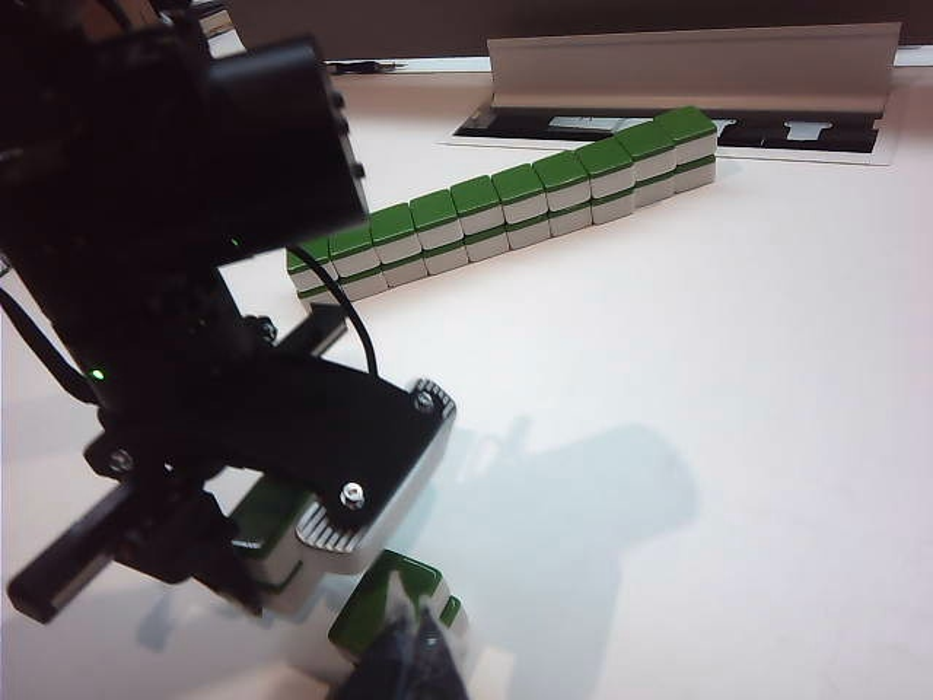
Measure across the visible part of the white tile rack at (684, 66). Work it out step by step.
Physical size ≈ 35.8 cm
Edge pixels: (492, 67), (889, 67)
Apparent size = 889 - 492 = 397 px
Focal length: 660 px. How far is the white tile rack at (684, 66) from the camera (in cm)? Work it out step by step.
Distance = focal length · physical size / apparent size = 660 · 35.8 / 397 = 59.5 cm
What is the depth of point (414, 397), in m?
0.23
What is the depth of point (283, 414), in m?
0.22
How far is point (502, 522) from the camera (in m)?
0.34
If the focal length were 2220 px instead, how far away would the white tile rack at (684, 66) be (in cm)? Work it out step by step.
Distance = focal length · physical size / apparent size = 2220 · 35.8 / 397 = 200.2 cm
